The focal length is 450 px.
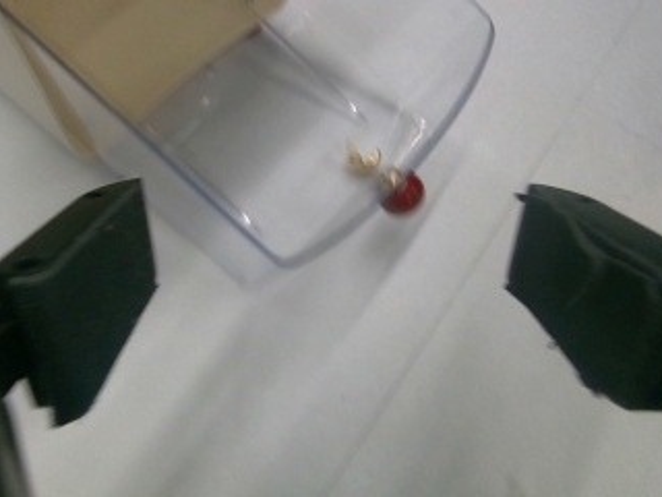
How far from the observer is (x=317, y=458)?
157mm

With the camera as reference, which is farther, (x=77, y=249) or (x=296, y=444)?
(x=296, y=444)

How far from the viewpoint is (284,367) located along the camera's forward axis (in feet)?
0.546

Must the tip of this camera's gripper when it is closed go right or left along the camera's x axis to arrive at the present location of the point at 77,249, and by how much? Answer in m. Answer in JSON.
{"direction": "left", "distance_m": 0.044}

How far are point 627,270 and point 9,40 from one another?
15.4cm

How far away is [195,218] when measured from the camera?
18.0 centimetres

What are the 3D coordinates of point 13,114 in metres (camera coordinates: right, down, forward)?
(-0.140, -0.059, 0.186)

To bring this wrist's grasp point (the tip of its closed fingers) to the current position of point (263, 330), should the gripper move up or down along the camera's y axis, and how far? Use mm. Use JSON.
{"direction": "down", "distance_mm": 25}

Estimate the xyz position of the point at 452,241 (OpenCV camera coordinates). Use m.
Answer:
(0.051, -0.003, 0.196)

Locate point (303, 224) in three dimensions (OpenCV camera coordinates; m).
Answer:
(-0.012, -0.010, 0.187)

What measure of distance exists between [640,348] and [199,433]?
0.134 metres

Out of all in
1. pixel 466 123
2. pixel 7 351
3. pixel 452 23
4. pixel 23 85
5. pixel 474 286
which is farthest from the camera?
pixel 452 23

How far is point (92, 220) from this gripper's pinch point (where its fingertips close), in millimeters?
59

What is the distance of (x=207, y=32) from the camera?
19.5 centimetres

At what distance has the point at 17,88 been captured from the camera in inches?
6.06

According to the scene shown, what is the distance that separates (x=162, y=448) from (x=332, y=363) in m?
0.067

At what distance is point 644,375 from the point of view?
0.069 m

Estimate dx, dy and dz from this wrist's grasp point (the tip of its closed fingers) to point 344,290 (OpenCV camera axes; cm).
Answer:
(0.2, 1.1, 6.8)

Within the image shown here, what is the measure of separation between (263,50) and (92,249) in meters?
0.173

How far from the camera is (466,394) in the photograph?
0.172m

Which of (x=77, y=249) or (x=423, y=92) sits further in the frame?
(x=423, y=92)

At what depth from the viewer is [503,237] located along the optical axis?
0.199m

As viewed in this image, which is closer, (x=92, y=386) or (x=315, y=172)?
(x=92, y=386)

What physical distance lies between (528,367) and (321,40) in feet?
0.583

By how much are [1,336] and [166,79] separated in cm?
14.6

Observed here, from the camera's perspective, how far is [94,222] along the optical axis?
3.00 inches

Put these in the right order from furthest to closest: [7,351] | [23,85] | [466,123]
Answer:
1. [466,123]
2. [23,85]
3. [7,351]
